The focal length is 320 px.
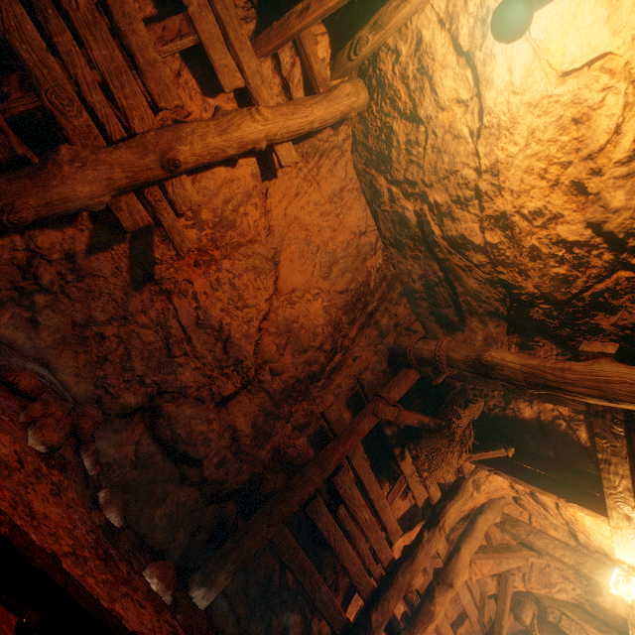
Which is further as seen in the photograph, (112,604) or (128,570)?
(128,570)

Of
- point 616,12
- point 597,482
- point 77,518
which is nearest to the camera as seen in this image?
point 77,518

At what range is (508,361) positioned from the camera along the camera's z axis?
3.51 m

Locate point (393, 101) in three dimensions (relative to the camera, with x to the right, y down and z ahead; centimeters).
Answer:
(88, -249, 366)

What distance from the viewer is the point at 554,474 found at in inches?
181

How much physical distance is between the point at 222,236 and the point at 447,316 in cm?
343

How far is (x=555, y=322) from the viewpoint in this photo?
351 cm

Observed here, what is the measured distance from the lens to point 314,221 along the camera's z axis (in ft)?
14.7

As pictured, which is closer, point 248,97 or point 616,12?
point 616,12

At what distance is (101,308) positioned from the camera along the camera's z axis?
3.12m

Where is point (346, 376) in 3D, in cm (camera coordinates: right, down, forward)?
(44, 89, 477)

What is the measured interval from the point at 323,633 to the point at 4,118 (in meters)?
6.41

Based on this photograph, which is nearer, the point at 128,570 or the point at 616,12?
the point at 128,570

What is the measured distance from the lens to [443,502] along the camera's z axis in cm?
539

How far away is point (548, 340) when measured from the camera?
12.6ft

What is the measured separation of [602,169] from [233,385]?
13.4 feet

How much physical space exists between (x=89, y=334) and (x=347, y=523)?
12.9 feet

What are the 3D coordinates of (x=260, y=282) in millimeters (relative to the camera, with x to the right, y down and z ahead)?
(-708, -437, 3939)

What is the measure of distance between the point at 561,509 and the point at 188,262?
6.68 m

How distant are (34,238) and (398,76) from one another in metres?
3.81

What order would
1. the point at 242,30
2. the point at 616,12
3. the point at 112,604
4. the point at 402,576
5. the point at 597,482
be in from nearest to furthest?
the point at 112,604, the point at 616,12, the point at 242,30, the point at 597,482, the point at 402,576

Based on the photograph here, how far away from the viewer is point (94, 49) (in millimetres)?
2578

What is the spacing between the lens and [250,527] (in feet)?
11.3
